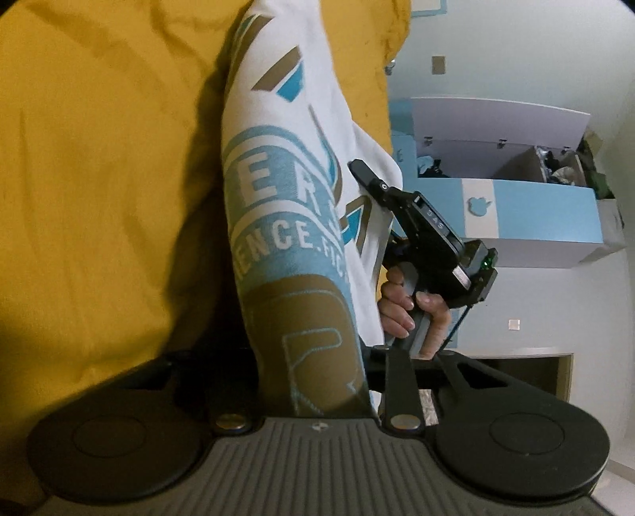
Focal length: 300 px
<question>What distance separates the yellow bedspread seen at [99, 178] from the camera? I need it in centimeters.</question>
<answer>6.3</answer>
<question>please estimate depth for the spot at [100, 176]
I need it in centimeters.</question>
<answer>6.3</answer>
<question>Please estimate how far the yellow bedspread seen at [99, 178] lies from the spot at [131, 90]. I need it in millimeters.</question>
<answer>34</answer>
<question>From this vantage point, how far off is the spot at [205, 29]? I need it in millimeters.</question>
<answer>99</answer>
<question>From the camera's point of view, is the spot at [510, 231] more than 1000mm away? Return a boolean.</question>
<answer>true</answer>
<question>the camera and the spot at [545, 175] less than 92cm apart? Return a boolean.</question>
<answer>false</answer>
